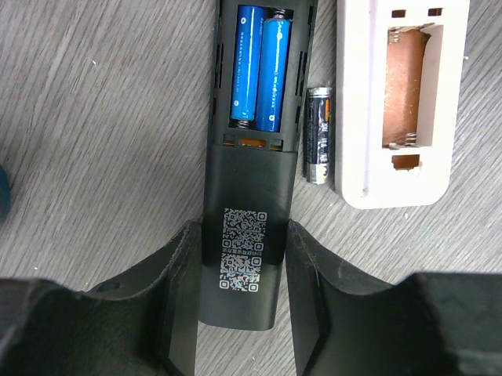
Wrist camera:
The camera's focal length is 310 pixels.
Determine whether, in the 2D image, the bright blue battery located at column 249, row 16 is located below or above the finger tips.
above
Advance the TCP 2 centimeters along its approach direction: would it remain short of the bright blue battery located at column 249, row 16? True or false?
true
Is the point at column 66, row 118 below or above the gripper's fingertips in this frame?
above
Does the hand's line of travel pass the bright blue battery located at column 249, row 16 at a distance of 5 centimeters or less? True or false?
false
